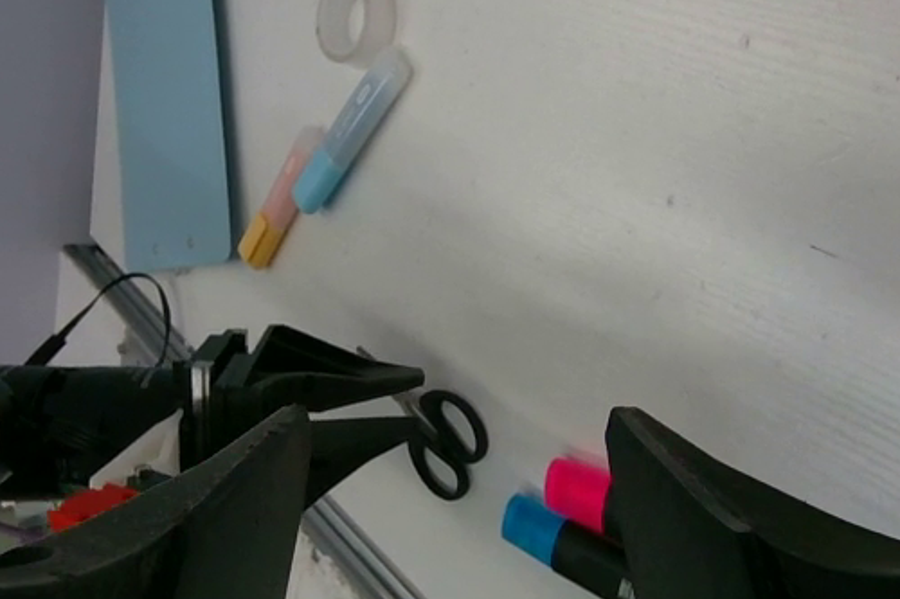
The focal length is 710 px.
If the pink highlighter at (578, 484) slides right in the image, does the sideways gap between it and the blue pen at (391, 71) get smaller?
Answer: No
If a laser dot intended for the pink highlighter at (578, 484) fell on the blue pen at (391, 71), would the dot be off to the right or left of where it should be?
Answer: Left
